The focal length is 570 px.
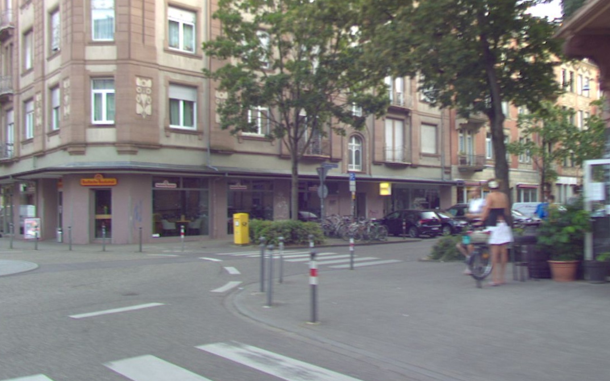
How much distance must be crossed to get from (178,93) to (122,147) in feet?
12.4

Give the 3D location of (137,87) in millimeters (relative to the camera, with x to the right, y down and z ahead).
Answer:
(-7245, -4356, 25270)

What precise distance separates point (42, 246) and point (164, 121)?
24.3 feet

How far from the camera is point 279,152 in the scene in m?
30.2

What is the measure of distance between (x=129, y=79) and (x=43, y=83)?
603cm

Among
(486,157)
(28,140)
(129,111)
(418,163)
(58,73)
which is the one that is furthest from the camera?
(486,157)

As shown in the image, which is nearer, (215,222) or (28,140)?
(215,222)

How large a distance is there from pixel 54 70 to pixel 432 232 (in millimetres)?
19672

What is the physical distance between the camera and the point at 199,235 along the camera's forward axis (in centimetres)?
3002

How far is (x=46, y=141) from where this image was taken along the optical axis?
91.9 ft

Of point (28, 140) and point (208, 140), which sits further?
point (28, 140)

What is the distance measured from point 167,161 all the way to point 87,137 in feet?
11.5

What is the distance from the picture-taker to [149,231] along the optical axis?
25281 mm

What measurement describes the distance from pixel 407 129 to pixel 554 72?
2166cm

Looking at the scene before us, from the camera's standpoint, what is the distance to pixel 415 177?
37.4m

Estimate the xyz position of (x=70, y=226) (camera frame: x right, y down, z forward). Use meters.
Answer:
(-9.99, 1.49, 25.01)

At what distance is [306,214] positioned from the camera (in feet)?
109

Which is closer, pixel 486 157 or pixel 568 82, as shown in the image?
pixel 568 82

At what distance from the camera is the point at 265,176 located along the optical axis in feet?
92.3

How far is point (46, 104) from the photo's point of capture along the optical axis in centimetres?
2798

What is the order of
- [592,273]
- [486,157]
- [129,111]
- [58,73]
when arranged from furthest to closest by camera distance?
[486,157]
[58,73]
[129,111]
[592,273]

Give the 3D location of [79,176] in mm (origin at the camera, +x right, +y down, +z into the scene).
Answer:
(-9625, -569, 25007)

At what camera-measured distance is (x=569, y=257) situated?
9867 mm
